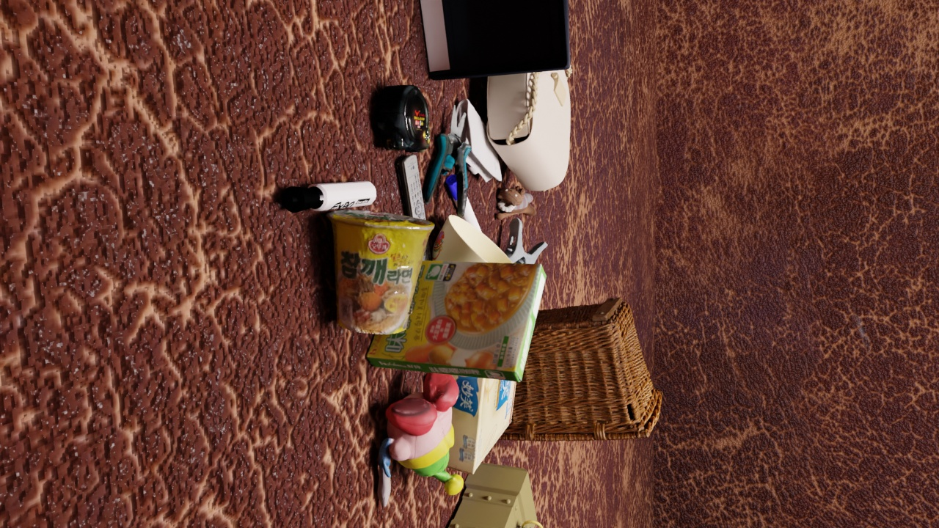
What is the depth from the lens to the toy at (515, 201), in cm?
107.9
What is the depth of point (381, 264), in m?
0.593
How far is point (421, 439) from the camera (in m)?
0.704
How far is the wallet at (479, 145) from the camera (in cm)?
93.8
